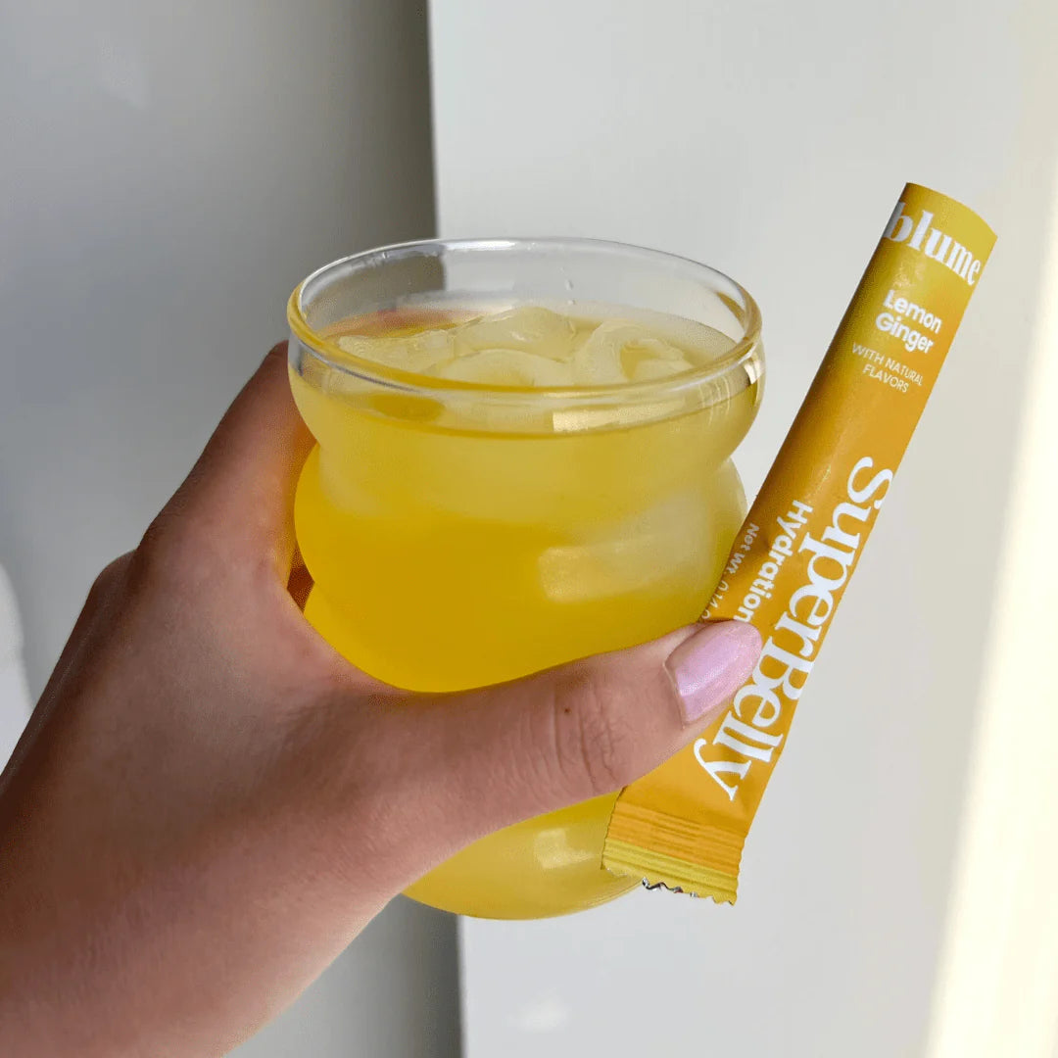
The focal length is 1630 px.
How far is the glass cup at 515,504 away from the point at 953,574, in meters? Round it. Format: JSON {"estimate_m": 0.13}
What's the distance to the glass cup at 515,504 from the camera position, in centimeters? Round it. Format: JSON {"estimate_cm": 24}
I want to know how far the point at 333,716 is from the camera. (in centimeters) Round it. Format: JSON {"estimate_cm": 25}
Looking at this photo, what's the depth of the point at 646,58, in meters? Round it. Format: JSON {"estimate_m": 0.30}
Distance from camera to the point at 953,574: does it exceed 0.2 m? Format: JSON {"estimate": true}
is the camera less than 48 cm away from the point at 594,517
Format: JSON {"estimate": true}
